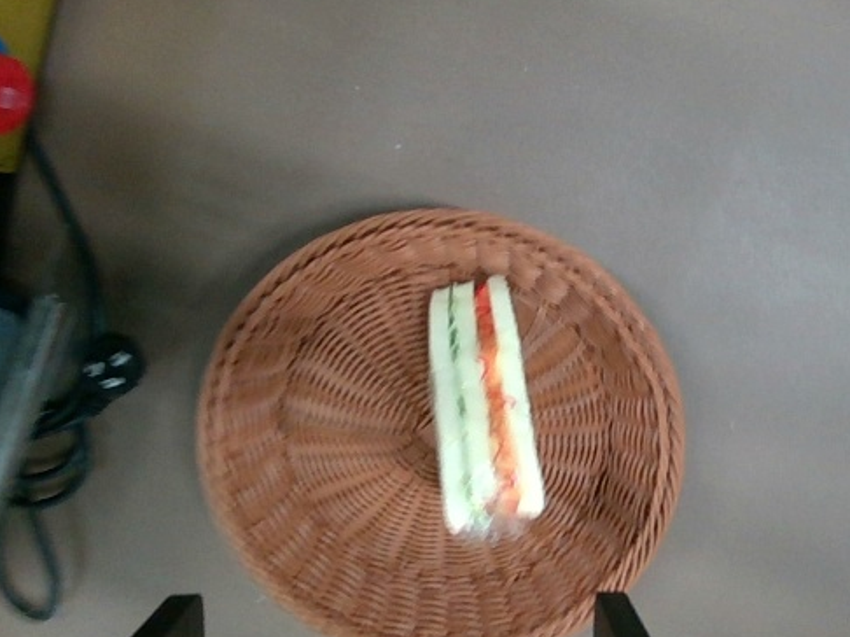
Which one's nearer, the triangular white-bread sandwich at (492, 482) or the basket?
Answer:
Looks like the triangular white-bread sandwich.
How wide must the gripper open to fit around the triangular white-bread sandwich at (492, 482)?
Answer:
5.0 cm or so.
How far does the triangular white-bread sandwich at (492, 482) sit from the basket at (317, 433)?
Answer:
Roughly 16.3 cm.
